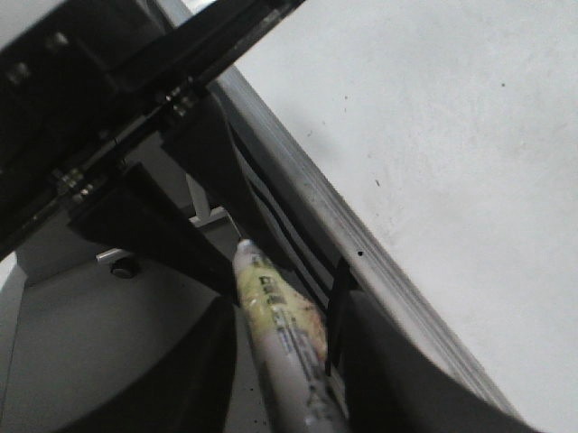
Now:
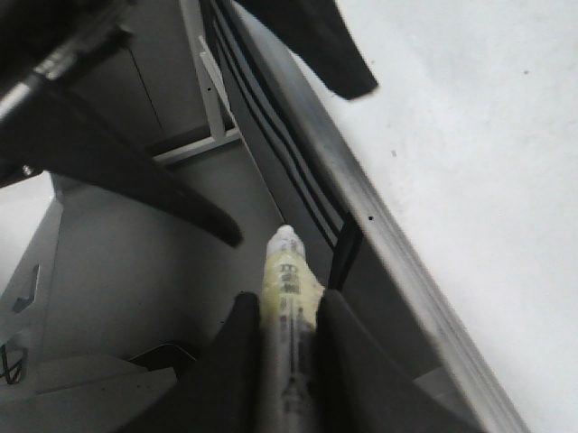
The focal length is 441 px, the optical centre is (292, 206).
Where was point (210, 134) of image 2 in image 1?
[195, 214]
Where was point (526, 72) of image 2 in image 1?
[503, 85]
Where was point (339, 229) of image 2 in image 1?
[329, 288]
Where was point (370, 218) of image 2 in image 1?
[360, 254]
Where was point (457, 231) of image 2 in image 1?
[456, 256]
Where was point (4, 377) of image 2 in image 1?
out of view
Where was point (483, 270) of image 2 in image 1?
[491, 296]
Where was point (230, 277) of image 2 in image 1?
hidden
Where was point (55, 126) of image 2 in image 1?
moved
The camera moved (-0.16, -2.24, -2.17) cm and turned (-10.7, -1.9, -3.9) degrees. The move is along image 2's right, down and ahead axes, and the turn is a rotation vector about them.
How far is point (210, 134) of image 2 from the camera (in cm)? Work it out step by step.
In image 1: (195, 214)
Lens distortion: small
Without the rotation = (195, 214) rotated by (10.7, 1.9, 3.9) degrees = (211, 125)
Disparity in y = 125 - 134 = -9 px, too small to triangulate
Depth: about 125.4 cm
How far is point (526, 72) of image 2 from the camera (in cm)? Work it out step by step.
In image 1: (503, 85)
Lens distortion: small
Without the rotation = (503, 85) rotated by (10.7, 1.9, 3.9) degrees = (549, 4)
Disparity in y = 4 - 72 = -68 px
Pixels from centre = 4 - 206 = -202 px
Depth = (focal length * move down - pixels from centre * move ahead) / disparity = (441 * (-2.24) - (-202) * (-2.17)) / (-68) = (-987.84 - 438.34) / (-68) = -1426.18 / (-68) = 21.0 cm
